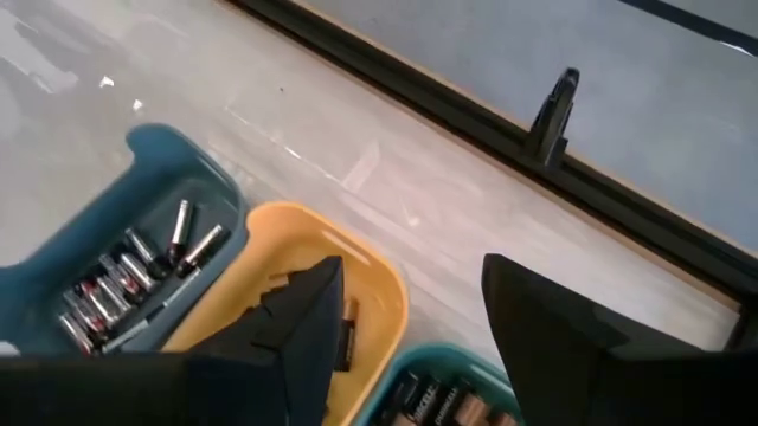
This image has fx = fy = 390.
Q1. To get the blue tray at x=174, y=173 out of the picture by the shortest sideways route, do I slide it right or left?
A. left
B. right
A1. A. left

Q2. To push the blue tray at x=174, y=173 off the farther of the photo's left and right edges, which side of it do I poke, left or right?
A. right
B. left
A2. B. left

